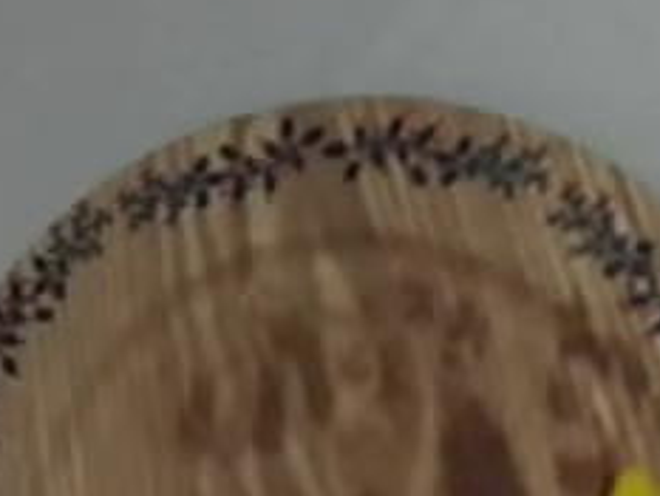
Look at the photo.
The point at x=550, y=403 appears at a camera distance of 350 millimetres.
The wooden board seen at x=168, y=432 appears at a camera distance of 377 millimetres.
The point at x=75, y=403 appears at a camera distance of 388 millimetres.
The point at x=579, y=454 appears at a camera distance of 343 millimetres.
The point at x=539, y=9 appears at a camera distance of 407 millimetres.
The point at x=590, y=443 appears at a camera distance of 343 millimetres.
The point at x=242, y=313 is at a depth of 384 millimetres.
